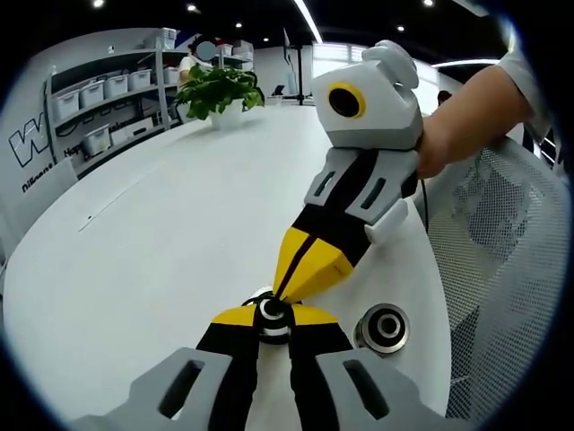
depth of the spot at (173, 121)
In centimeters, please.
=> Around 202.3 cm.
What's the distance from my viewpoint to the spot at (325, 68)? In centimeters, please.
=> Around 399.4 cm.
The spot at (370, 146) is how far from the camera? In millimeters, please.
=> Around 125 mm.
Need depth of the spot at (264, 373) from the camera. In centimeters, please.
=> Around 10.0 cm.
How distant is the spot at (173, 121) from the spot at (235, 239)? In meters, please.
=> Around 2.690 m.
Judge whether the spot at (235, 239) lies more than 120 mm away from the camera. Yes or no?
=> Yes.
